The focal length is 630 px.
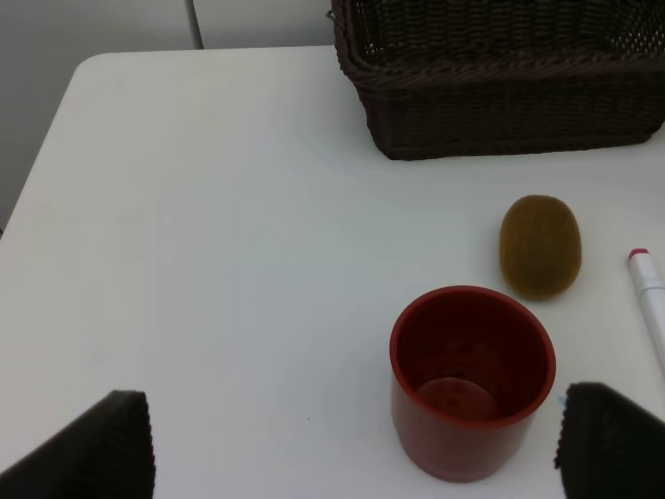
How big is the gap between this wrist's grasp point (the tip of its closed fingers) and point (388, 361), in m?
0.307

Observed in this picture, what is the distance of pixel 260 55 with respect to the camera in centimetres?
66.6

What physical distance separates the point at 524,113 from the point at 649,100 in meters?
0.094

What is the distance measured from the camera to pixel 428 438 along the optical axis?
1.096 feet

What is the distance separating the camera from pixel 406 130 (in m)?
0.515

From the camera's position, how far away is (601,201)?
0.515 meters

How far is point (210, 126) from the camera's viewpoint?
594mm

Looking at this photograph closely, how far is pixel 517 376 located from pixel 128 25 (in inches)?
21.32

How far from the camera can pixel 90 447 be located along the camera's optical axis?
0.097 m

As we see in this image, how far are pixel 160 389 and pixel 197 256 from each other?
114 mm

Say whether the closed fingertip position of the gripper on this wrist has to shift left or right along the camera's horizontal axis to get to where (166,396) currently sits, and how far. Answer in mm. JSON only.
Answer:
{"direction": "left", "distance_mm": 116}

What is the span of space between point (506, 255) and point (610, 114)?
6.17 inches

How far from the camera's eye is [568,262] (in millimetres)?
435

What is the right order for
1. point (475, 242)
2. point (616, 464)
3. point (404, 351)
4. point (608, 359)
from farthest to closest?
point (475, 242) > point (608, 359) > point (404, 351) > point (616, 464)

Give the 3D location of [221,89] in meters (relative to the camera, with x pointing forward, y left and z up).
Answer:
(0.630, 0.116, 0.163)

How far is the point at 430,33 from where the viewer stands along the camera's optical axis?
61.9cm

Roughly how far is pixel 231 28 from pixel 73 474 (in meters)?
0.646

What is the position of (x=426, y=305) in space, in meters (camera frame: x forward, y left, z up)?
(0.353, -0.049, -0.029)

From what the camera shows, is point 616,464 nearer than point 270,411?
Yes

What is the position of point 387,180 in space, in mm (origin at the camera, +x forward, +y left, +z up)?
(541, -42, 63)

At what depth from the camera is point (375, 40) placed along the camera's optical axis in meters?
0.618

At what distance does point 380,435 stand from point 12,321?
0.274 meters

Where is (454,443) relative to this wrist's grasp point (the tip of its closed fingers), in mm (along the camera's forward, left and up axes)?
(198, -56, -66)

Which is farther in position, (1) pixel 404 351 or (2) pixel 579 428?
(1) pixel 404 351

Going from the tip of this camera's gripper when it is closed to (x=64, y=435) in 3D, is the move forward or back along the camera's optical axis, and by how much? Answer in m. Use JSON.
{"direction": "back", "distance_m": 0.023}

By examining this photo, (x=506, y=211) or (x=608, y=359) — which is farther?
(x=506, y=211)

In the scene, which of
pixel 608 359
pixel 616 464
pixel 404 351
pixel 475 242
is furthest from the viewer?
pixel 475 242
